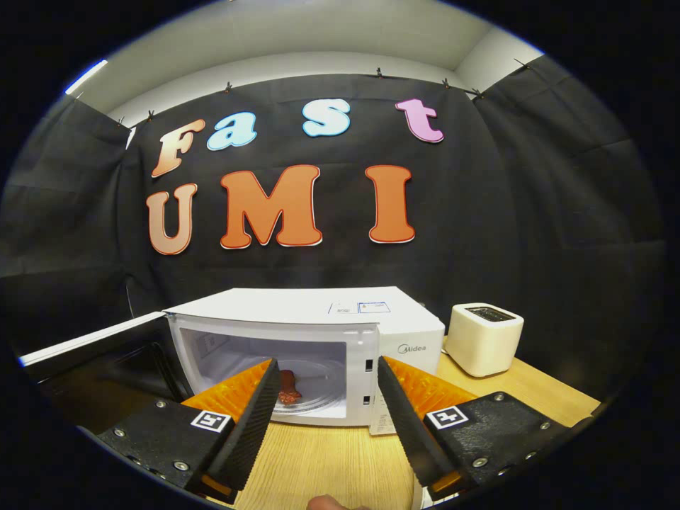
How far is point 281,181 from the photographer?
0.712 m

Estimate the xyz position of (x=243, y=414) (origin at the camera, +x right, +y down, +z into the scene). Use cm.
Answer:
(-4.5, 8.7, 7.4)

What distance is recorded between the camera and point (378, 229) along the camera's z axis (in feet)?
2.367

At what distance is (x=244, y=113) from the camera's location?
677mm

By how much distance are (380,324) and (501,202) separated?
83.2cm

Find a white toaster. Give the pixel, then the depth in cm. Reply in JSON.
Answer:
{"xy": [484, 338], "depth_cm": 38.0}

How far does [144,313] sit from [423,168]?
4.145 feet

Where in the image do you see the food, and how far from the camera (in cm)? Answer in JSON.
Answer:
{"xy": [288, 387], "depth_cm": 35.7}

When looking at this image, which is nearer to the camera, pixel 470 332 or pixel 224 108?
pixel 470 332

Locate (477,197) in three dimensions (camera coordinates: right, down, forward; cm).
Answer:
(52.7, -25.1, 71.7)

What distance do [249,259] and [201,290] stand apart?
0.771 ft

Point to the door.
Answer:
(90, 347)

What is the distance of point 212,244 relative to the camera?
2.275 feet

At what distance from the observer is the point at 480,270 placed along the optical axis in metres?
0.702

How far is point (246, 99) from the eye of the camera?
68.5 cm

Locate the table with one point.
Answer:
(324,467)

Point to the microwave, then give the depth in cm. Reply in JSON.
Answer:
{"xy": [302, 354], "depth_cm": 51.2}

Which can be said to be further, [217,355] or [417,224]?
[417,224]

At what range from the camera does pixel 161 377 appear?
0.211 m

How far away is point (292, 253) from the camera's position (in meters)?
0.715

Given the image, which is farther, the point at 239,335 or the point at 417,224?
the point at 417,224

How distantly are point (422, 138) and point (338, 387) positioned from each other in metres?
0.951
